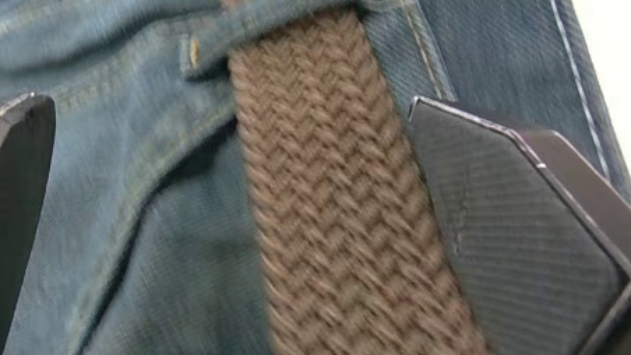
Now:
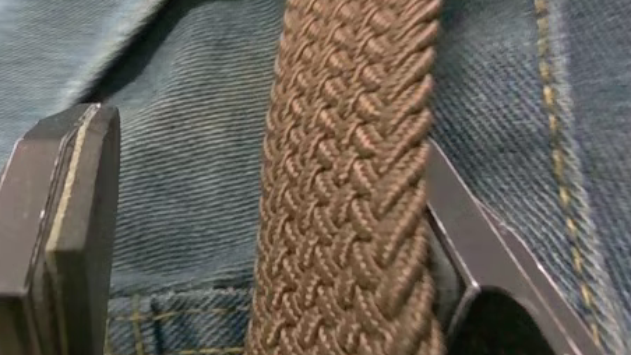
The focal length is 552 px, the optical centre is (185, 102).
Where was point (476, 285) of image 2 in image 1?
out of view
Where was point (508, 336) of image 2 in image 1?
on the gripper
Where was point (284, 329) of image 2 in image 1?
out of view
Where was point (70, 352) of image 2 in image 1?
on the gripper
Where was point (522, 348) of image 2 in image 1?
on the gripper
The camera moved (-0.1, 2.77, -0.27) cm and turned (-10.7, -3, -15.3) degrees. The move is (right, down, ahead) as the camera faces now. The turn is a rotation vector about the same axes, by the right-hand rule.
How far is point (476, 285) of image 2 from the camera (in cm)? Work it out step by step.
Match in image 1: out of view, so can't triangulate
Depth by eye ~ 5.7 cm
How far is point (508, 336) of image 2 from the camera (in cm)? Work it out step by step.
Match in image 1: it moves with the camera, so can't triangulate
Depth by eye ~ 5.6 cm
